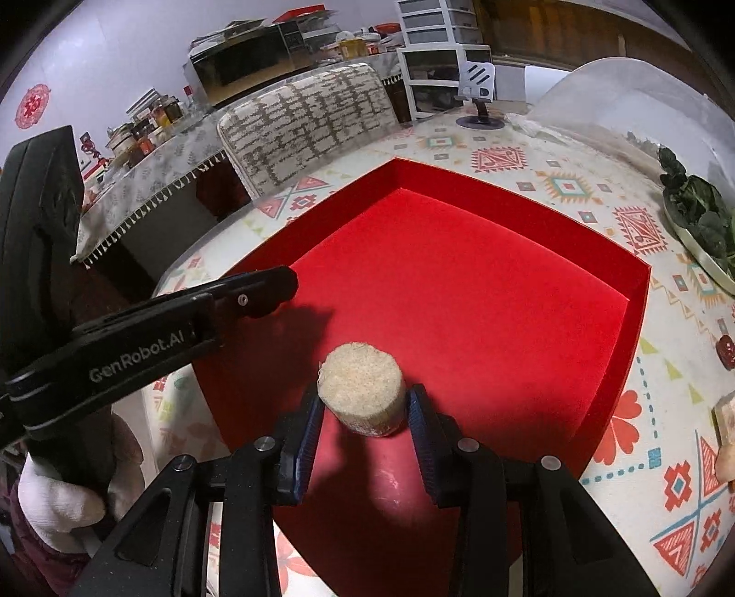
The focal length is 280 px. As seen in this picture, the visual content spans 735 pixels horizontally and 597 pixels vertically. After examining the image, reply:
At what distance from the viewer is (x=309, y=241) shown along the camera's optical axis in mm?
222

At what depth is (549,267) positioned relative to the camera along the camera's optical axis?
16.2 centimetres

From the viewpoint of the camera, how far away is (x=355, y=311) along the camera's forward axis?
179mm

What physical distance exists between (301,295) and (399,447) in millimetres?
124

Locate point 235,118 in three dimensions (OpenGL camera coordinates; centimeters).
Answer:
(-23.8, 37.1, -39.1)

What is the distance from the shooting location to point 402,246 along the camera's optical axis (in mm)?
204

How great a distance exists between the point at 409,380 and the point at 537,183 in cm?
24.4

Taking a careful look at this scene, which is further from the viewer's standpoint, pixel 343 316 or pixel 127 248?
pixel 127 248

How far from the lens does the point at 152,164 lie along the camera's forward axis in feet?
2.284

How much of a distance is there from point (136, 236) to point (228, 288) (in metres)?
1.539

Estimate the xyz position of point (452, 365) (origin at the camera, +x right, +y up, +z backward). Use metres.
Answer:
(0.047, -0.026, -0.143)

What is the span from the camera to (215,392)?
142mm

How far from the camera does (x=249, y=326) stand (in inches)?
7.66

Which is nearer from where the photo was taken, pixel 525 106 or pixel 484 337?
pixel 484 337

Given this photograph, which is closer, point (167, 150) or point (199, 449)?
point (199, 449)

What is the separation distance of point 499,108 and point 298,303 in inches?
21.61

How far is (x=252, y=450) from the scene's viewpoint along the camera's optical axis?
0.236 feet
